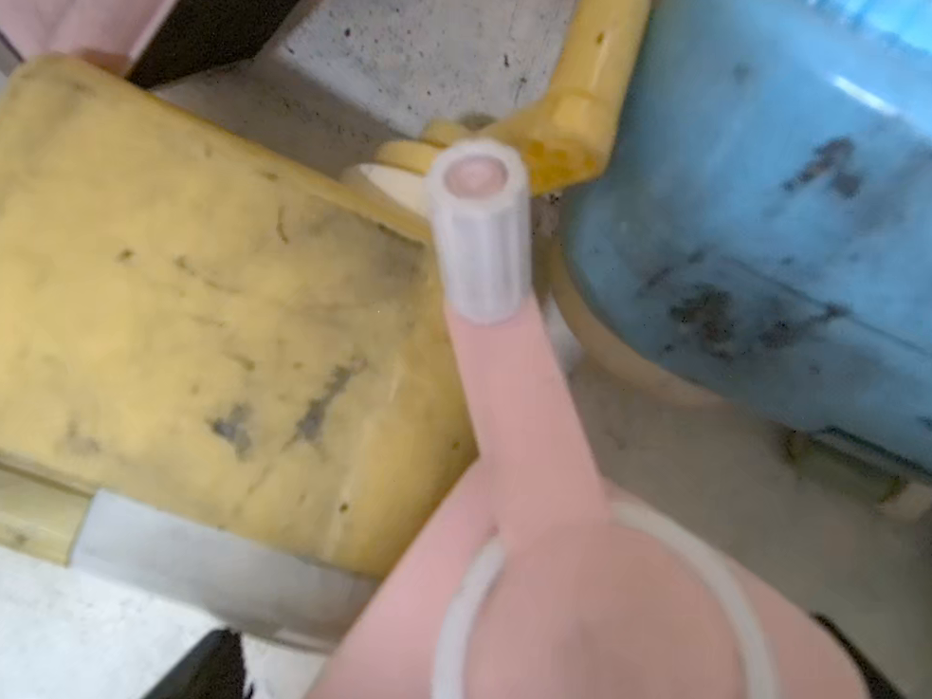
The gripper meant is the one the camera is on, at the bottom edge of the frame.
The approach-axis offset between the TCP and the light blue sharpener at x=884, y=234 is 1.6 cm.
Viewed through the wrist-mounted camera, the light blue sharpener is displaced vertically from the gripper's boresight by 5.9 cm up.
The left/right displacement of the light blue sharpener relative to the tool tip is 4.9 cm to the right.
